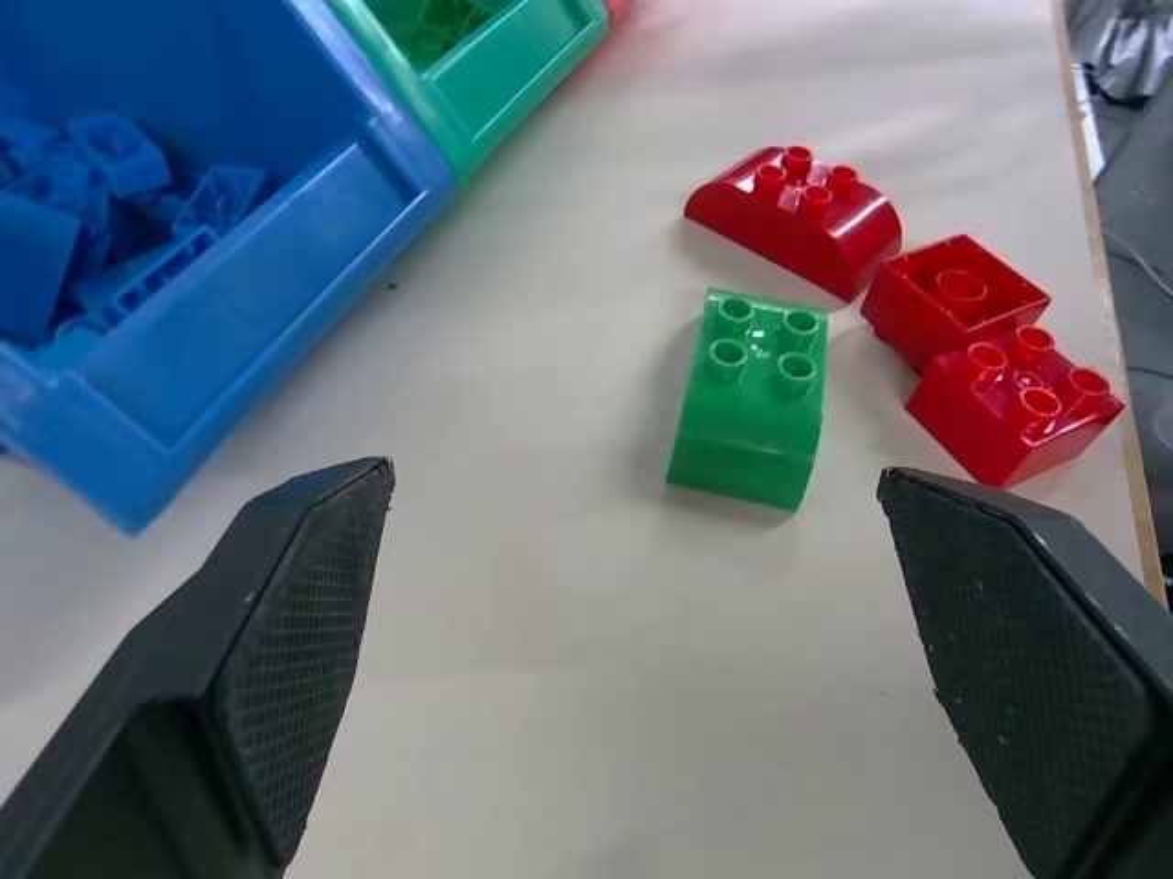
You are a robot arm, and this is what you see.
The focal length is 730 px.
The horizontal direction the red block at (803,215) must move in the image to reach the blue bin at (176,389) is left.
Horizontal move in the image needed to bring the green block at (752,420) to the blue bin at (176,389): left.
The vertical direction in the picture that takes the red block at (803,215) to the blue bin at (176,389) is down.
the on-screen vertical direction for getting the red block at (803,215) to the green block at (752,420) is down
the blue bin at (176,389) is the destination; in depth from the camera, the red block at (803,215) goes closer
